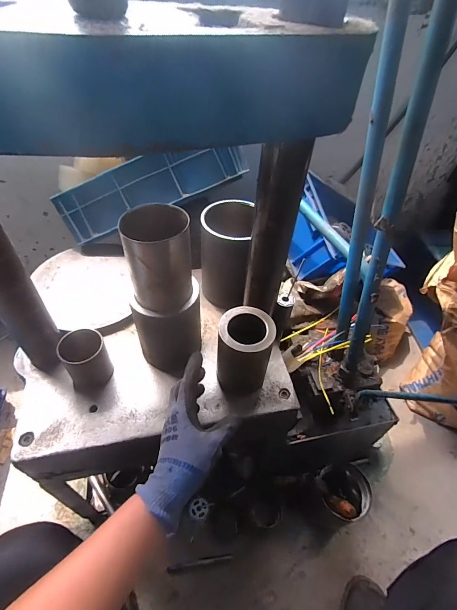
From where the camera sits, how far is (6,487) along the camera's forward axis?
0.839 metres

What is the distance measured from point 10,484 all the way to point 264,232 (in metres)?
0.917

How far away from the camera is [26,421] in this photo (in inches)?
20.55

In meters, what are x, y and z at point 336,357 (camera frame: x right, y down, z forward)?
(0.240, 0.116, 0.719)

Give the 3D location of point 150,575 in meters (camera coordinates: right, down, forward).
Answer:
(-0.175, 0.609, 0.730)

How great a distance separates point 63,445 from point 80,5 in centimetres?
53.8

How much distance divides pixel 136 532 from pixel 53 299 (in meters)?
0.481

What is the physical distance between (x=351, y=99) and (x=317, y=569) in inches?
36.91

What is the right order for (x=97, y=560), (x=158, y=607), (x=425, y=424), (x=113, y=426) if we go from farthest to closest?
(x=425, y=424) > (x=158, y=607) > (x=113, y=426) > (x=97, y=560)

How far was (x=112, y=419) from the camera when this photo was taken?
1.738ft

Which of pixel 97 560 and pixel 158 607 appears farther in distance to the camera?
pixel 158 607

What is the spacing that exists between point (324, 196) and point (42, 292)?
75.0cm

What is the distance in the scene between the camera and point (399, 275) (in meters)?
1.317

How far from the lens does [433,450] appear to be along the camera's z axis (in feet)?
3.234

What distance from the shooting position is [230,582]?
2.400 feet

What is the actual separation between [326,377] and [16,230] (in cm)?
101.2

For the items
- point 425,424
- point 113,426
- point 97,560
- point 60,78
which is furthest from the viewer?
point 425,424

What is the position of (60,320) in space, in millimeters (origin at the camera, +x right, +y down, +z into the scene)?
(-327, 30, 628)

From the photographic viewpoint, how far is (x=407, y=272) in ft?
4.197

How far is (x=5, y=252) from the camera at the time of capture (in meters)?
0.429

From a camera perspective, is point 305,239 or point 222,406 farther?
point 305,239

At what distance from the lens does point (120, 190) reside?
27.97 inches

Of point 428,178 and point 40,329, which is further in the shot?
point 428,178
